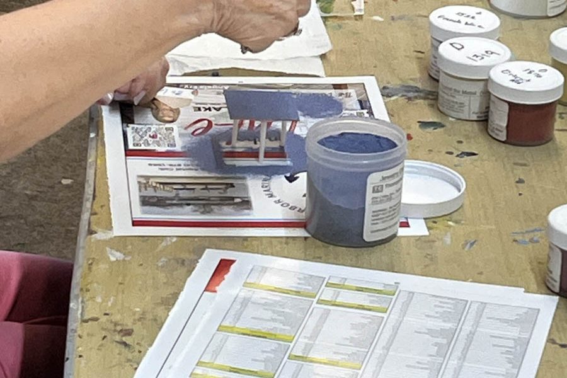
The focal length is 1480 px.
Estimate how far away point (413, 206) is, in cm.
121.7
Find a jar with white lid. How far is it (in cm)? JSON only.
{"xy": [523, 102], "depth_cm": 128.4}
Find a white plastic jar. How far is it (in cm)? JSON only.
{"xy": [468, 75], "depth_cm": 133.3}
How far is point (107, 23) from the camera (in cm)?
106.7
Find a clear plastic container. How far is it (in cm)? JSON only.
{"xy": [355, 186], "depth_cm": 115.5}
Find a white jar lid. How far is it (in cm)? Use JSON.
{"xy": [472, 56], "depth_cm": 134.4}
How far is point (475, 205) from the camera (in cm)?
123.4
